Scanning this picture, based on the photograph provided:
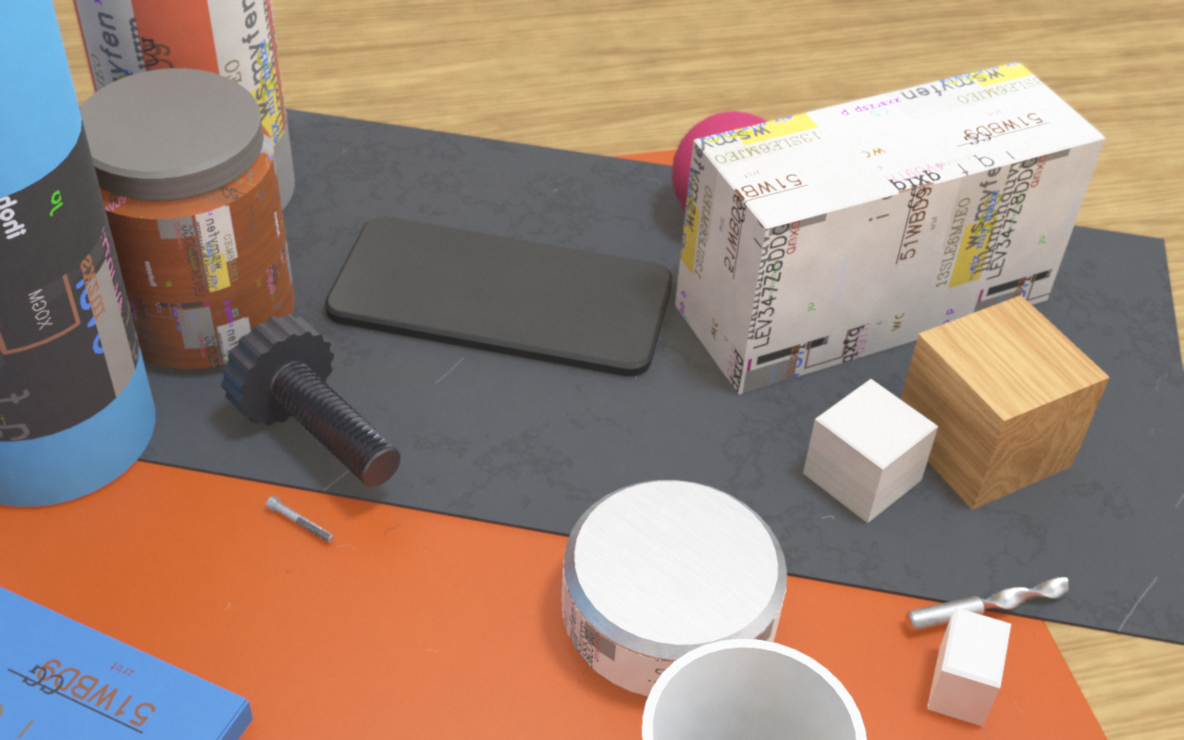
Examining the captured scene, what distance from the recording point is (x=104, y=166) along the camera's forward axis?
575 millimetres

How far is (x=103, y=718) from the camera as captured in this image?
51.3cm

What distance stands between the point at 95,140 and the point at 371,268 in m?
0.151

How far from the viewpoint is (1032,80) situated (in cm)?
66.9

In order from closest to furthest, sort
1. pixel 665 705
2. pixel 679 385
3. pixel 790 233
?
pixel 665 705 → pixel 790 233 → pixel 679 385

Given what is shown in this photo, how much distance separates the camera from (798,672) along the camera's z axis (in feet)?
1.488

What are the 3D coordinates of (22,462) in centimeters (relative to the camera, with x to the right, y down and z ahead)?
(-22.7, 3.7, 57.3)

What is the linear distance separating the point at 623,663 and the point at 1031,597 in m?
0.172

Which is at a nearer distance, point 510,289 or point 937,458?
point 937,458

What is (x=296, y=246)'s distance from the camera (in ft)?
2.346

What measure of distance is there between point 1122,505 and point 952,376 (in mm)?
99

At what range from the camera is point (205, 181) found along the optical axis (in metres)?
0.582

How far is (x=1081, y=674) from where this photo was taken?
4.351 ft

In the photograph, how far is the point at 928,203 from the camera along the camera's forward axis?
618 millimetres

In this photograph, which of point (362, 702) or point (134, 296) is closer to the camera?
point (362, 702)

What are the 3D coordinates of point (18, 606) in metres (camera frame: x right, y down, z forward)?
(-0.218, 0.090, 0.545)

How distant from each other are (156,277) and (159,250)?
0.053 ft
